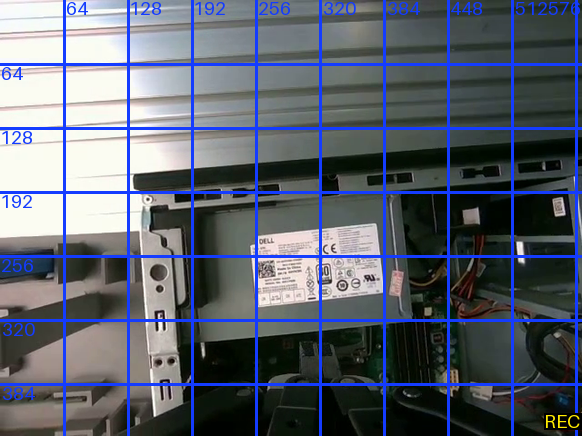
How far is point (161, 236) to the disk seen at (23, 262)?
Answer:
The 3D distance between point (161, 236) and the disk seen at (23, 262) comes to 17.4 cm.
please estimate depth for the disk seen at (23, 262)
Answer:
The disk seen at (23, 262) sits 29.2 cm from the camera.
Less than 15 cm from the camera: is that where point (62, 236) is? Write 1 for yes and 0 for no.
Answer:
0
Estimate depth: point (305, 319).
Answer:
By my estimate, point (305, 319) is 21.6 cm from the camera.
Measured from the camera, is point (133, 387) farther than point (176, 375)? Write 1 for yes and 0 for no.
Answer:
1
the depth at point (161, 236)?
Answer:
Point (161, 236) lies at roughly 20.1 cm from the camera.
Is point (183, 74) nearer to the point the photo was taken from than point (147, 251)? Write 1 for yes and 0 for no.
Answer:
0
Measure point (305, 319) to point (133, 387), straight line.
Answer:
From point (305, 319) to point (133, 387) it is 24.7 cm.
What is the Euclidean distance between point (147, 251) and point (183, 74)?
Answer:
The distance from point (147, 251) to point (183, 74) is 25.1 cm.
